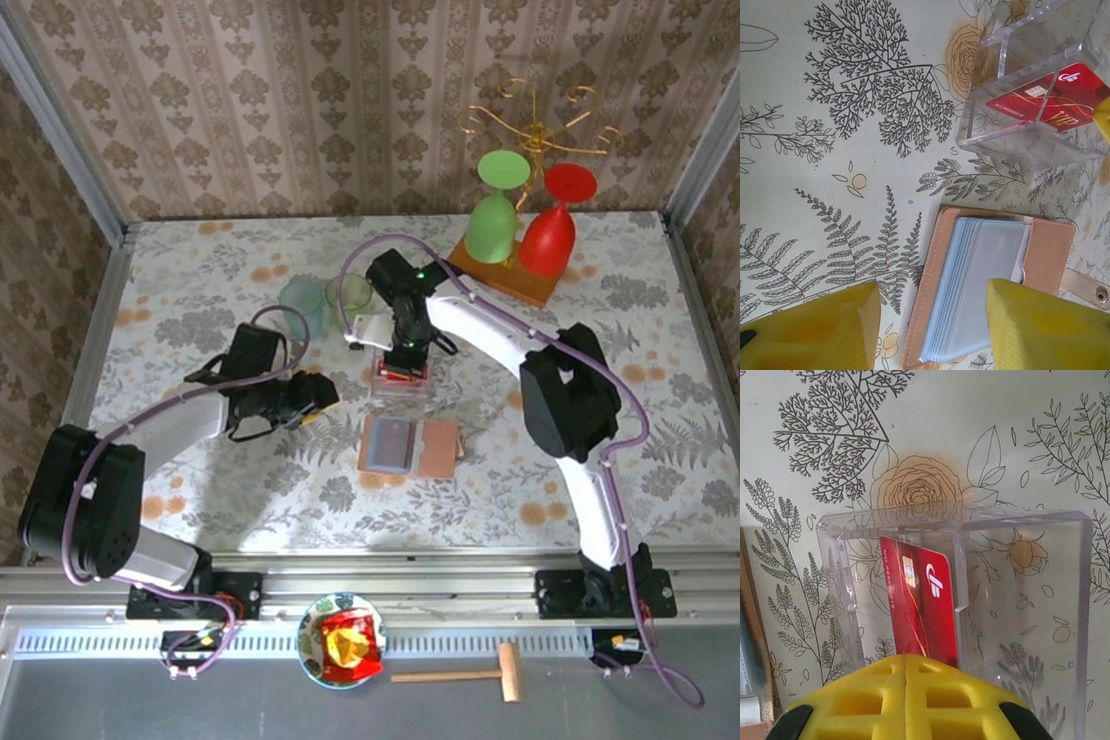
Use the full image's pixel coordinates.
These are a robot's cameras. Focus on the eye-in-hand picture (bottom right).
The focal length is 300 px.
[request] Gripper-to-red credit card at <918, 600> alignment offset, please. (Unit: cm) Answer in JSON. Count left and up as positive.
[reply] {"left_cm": -0.5, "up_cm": 1.3}
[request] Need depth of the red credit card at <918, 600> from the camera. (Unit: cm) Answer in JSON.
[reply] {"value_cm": 10.5}
